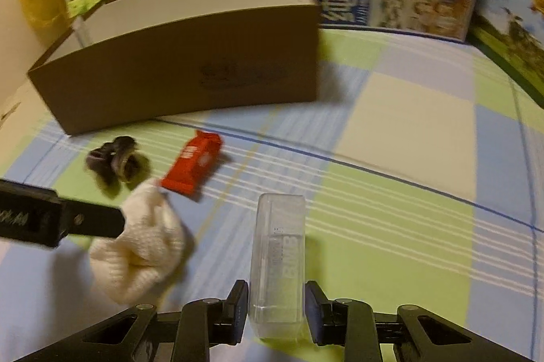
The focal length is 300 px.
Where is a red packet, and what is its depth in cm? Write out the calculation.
Location: (197, 158)
Edges: (175, 191), (214, 133)
Size in pixels = √((214 - 175)² + (191 - 133)²) = 70 px
Actual size ≈ 6.3 cm
Depth = focal length · actual size / size in pixels = 300 · 6.3 / 70 = 27.0 cm
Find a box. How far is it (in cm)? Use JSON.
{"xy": [226, 36], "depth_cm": 24.2}
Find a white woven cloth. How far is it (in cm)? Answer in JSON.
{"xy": [127, 265], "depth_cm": 19.0}
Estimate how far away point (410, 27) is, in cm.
39.0
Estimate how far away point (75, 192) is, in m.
0.280
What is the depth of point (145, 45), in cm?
23.9
